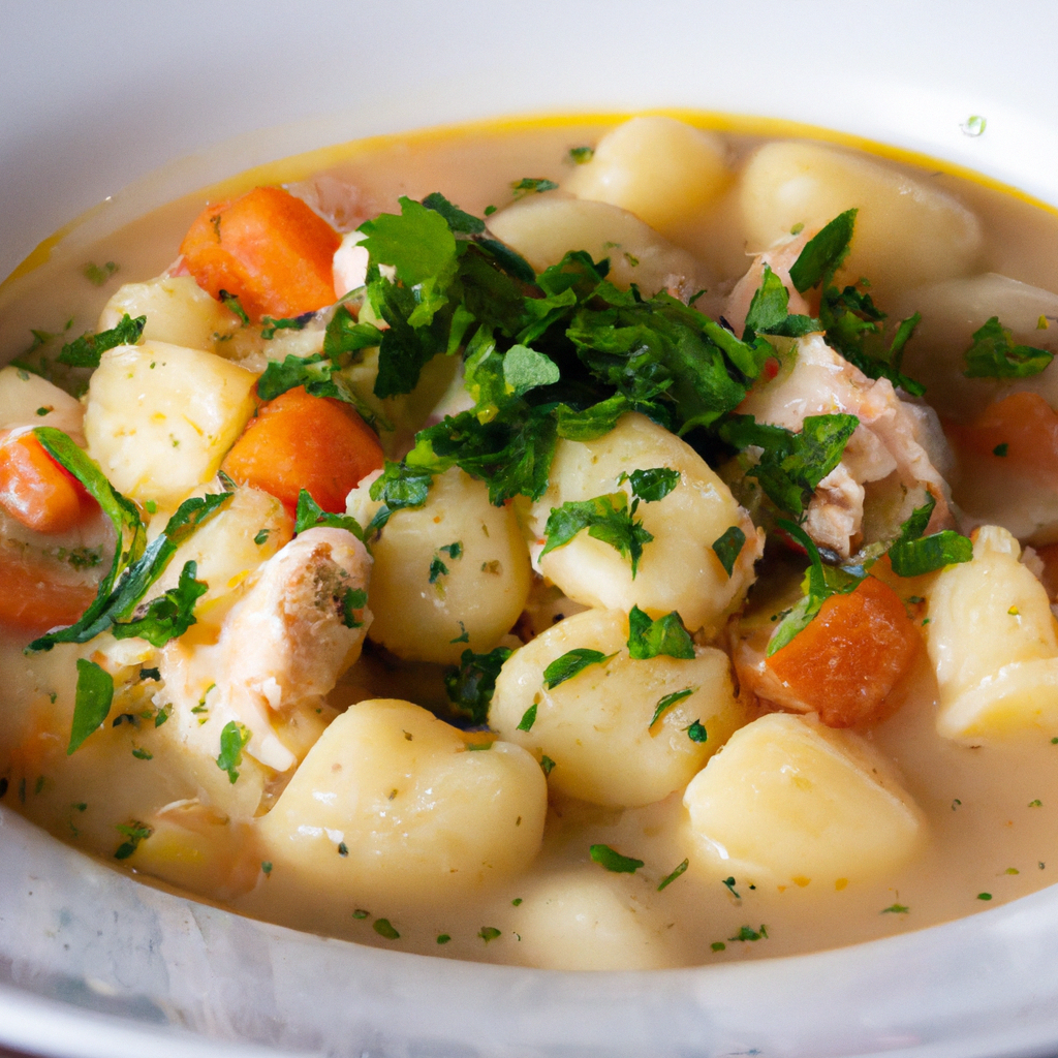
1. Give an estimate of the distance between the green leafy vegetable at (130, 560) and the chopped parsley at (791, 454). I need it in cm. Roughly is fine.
The segment joining the green leafy vegetable at (130, 560) and the chopped parsley at (791, 454) has a length of 9 centimetres.
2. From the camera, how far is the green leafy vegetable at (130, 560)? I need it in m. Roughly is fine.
The distance between the lens and the green leafy vegetable at (130, 560) is 0.22 metres.
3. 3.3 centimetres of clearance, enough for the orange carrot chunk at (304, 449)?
Yes.
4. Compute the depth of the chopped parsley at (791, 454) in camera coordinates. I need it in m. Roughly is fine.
The distance from the camera to the chopped parsley at (791, 454) is 0.22 metres.
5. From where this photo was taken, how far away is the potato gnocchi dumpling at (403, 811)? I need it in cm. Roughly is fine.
The camera sees the potato gnocchi dumpling at (403, 811) at a depth of 20 centimetres.
